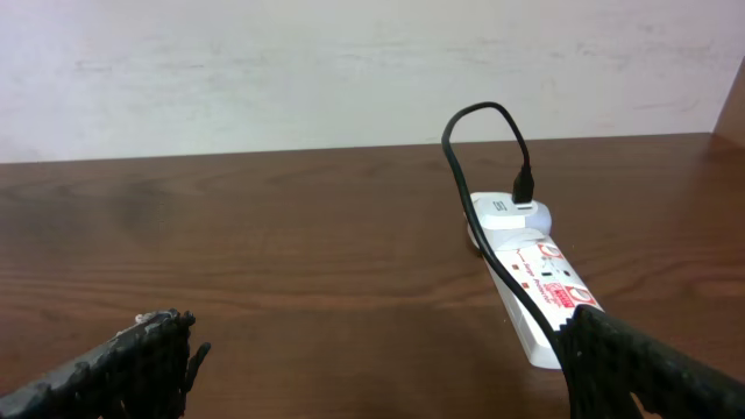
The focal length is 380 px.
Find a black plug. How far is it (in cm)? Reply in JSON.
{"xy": [524, 185], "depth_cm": 33.9}
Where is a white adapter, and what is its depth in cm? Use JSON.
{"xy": [516, 222], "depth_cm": 32.6}
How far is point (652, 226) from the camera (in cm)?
40.3
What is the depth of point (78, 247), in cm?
42.0
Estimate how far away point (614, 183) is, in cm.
48.2
